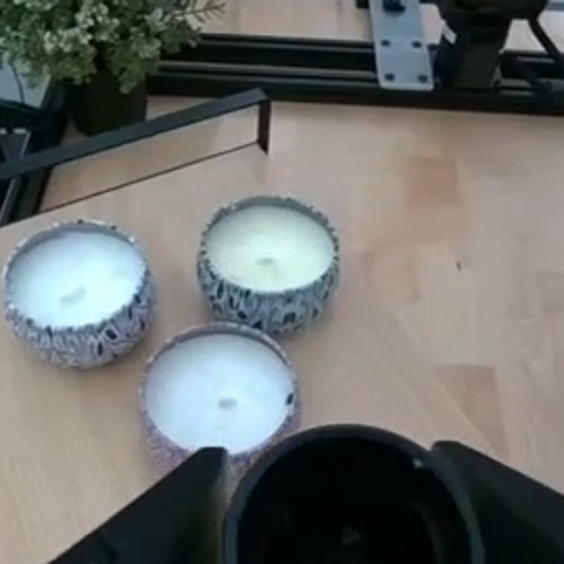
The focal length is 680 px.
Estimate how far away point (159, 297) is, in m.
0.314
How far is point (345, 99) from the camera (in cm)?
62.5
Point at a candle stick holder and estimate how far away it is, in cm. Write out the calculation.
Position in the image: (76, 278)
Edges: (14, 327), (144, 262)
Size in the image = √((144 − 14)² + (327 − 262)²) = 145 px
True size ≈ 5.8 cm
Depth = focal length × true size / size in the image = 680 × 5.8 / 145 = 27.2 cm
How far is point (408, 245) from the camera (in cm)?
53.4
